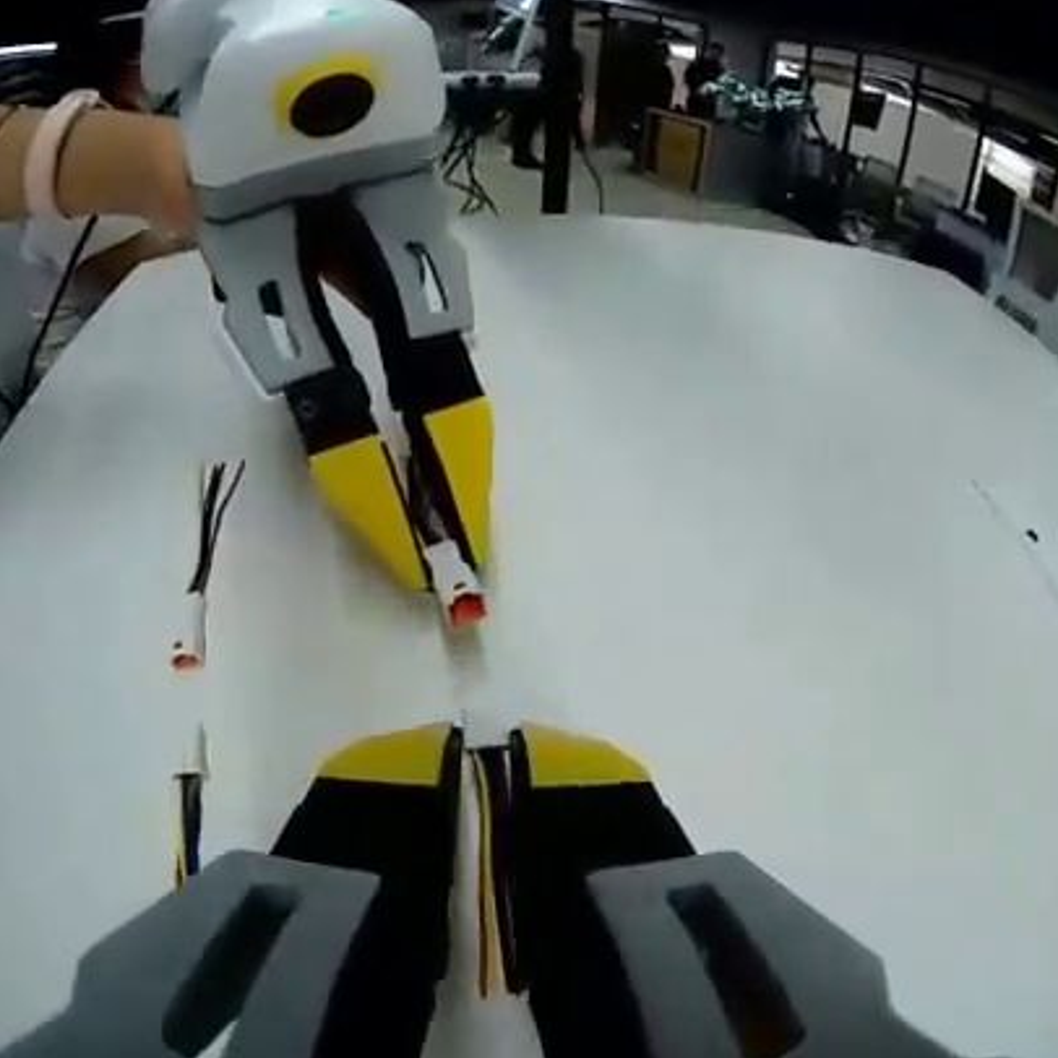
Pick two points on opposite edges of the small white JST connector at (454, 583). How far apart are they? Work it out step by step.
Actual span ≈ 2.4 cm
Endpoints: (436, 546), (473, 621)
Span in pixels = sqrt((473 - 436)^2 + (621 - 546)^2) = 84 px
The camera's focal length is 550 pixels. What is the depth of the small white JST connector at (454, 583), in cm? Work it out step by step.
Depth = focal length * actual span / span in pixels = 550 * 2.4 / 84 = 15.7 cm
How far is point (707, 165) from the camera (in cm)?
355.2
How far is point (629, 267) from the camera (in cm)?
41.3
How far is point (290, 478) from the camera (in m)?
0.220
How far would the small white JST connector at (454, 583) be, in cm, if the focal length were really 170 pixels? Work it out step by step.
Depth = focal length * actual span / span in pixels = 170 * 2.4 / 84 = 4.9 cm
